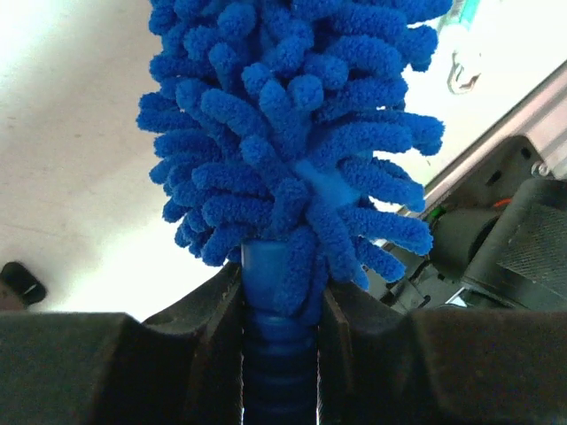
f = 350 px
The range from the camera to point (x=308, y=35) is 8.5cm.
From the lens, point (x=157, y=114) is about 10.2cm away.
Straight-line distance, point (x=94, y=309) to point (x=471, y=101): 34.4cm.
Between point (x=303, y=225) and point (x=66, y=108), the one lying at greater depth is point (x=66, y=108).
Point (x=308, y=35) and point (x=66, y=108) sit about 23.1cm from each other.
